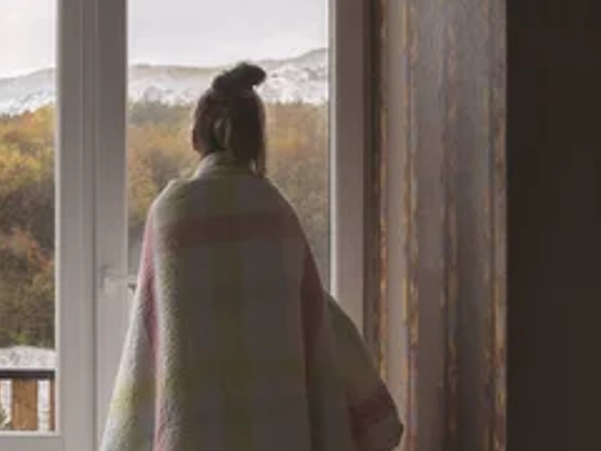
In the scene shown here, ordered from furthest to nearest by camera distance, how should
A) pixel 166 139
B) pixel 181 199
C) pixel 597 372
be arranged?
1. pixel 166 139
2. pixel 181 199
3. pixel 597 372

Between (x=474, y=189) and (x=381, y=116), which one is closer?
(x=474, y=189)

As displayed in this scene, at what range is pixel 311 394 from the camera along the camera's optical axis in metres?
2.53

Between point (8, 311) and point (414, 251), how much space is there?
899 millimetres

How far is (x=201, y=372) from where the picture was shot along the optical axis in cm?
245

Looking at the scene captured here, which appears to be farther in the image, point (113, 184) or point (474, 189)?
point (113, 184)

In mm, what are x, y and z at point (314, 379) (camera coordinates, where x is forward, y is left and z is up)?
(2530, -26, -289)

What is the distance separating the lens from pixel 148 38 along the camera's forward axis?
305 centimetres

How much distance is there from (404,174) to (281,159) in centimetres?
38

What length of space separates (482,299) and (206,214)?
57 cm

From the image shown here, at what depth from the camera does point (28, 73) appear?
9.80 ft

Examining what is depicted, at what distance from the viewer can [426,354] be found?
258cm

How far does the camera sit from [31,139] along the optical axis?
9.75 feet

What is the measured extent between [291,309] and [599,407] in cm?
61

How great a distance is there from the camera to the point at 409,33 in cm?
276

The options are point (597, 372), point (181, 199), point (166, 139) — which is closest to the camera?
point (597, 372)

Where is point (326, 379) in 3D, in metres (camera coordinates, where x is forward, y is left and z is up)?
(2.53, -0.05, -0.29)

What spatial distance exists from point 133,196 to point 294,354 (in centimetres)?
70

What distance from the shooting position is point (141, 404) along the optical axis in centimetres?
255

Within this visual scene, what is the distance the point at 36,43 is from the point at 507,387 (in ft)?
4.66

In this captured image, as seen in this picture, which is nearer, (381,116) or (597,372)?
(597,372)

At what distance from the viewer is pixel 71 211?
9.73 feet

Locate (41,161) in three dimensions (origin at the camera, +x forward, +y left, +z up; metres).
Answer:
(2.98, 0.58, 0.14)
